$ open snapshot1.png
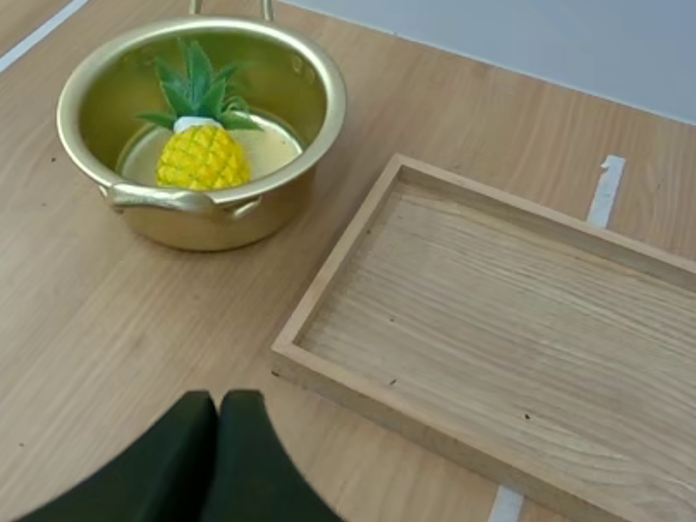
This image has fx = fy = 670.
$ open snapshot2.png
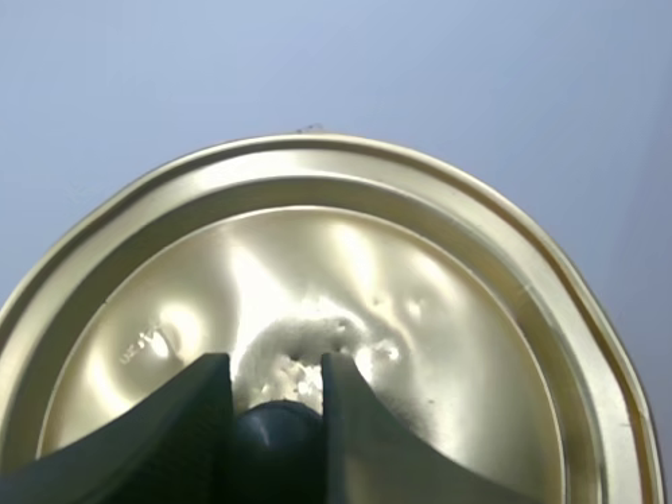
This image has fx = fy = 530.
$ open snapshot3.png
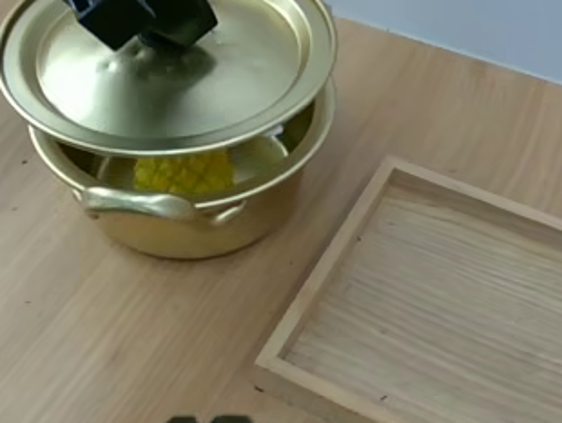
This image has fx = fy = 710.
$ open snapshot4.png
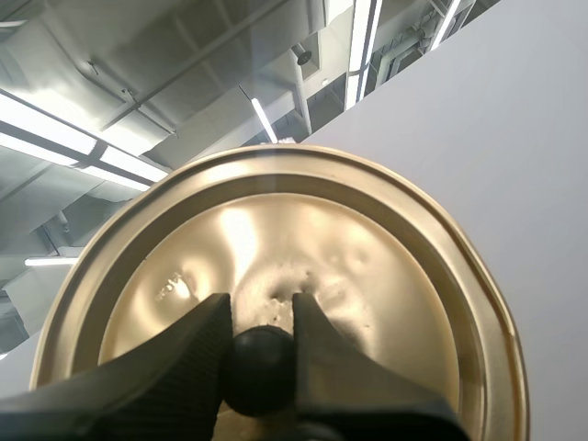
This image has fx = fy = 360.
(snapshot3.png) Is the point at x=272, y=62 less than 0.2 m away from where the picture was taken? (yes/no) No
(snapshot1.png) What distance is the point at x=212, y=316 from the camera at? 0.373 m
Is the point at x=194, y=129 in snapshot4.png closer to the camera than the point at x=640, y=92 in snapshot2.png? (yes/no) No
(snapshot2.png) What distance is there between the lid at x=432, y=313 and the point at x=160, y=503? 0.088 m
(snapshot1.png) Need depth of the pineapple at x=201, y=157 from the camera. 0.369 m
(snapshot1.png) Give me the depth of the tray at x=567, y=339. 0.369 m
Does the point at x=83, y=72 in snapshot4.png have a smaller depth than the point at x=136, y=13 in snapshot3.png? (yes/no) No
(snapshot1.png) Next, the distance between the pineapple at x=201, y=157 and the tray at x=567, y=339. 0.224 m
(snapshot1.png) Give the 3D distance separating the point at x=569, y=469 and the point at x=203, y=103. 0.286 m
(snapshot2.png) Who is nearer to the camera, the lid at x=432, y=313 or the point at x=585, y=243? The lid at x=432, y=313
